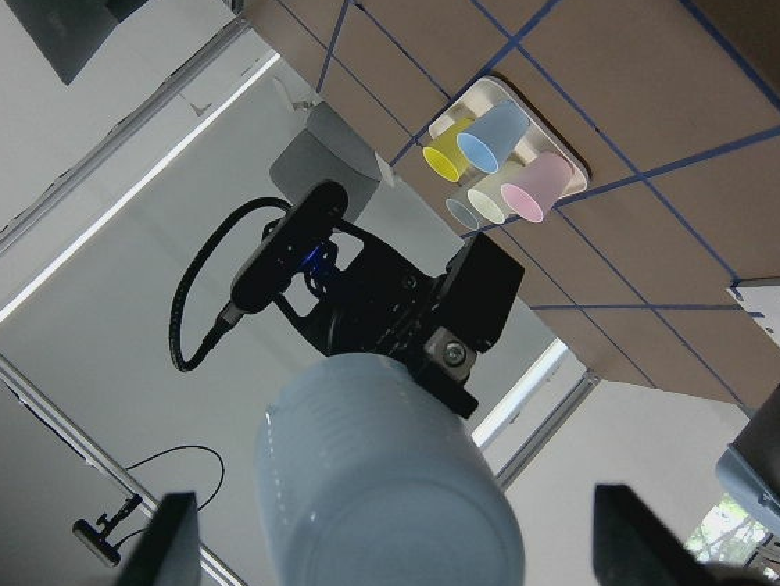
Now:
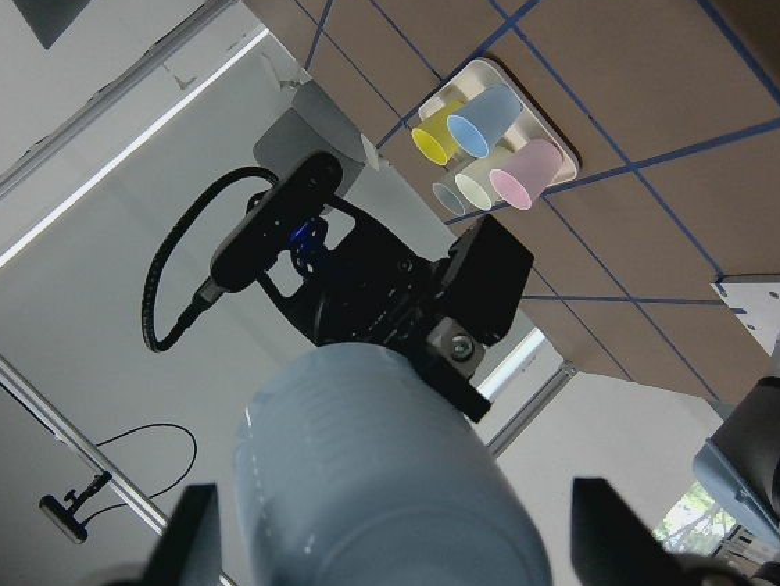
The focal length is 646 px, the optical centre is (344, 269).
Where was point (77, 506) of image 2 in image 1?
[109, 529]
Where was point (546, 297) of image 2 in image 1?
[565, 307]
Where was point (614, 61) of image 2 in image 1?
[616, 75]
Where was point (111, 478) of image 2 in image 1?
[142, 501]
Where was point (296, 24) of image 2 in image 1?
[306, 49]
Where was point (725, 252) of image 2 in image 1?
[739, 256]
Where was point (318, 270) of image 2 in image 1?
[330, 290]
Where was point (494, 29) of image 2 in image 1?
[499, 49]
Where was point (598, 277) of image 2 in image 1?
[615, 285]
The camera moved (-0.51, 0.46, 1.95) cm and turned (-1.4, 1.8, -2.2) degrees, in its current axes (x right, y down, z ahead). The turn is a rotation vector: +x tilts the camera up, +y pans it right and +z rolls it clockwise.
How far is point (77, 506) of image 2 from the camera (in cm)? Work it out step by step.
Same point in image 1: (109, 529)
Lens distortion: small
With the camera's turn undone = (109, 529) rotated by (1.4, -1.8, 2.2) degrees = (78, 504)
Parallax in y = 504 - 506 = -2 px, too small to triangulate
Estimated depth ≈ 131.3 cm
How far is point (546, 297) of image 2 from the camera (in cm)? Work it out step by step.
Same point in image 1: (565, 307)
Lens distortion: small
With the camera's turn undone = (565, 307) rotated by (1.4, -1.8, 2.2) degrees = (541, 299)
Parallax in x = 541 - 546 = -5 px, too small to triangulate
Estimated depth ≈ 137.9 cm
